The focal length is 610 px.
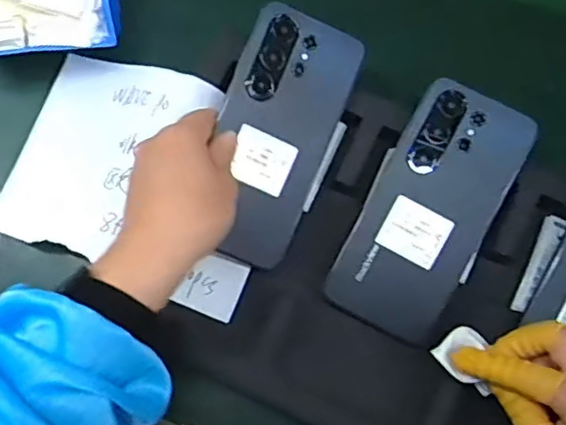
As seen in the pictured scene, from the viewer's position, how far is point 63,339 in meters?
0.28

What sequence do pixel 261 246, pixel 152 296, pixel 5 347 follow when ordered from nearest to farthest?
pixel 5 347 → pixel 152 296 → pixel 261 246

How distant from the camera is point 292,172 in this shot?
41.7cm

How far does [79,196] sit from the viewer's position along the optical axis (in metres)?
0.41

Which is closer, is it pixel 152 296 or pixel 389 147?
pixel 152 296

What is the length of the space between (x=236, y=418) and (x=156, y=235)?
0.533 ft

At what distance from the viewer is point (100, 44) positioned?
1.402 feet

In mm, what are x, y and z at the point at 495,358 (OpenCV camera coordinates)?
(124, 85, 361)

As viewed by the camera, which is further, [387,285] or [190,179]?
[387,285]

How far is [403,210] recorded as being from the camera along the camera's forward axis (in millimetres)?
410

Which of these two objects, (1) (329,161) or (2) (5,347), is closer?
(2) (5,347)

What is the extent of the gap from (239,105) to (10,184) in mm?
182

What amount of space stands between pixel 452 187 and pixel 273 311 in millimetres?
145

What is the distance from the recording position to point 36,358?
26.9cm

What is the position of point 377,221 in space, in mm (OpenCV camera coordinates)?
(64, 6, 417)

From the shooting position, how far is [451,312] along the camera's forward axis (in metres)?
0.41

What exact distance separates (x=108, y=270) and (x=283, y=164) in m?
0.15

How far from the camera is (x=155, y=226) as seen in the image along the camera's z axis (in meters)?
0.31

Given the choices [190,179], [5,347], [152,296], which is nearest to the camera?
[5,347]

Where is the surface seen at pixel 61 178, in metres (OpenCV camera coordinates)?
(-0.158, -0.024, 0.425)

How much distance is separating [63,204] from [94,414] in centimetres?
18.2

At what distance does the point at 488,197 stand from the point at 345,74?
128 mm

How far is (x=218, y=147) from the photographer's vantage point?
39.3 cm
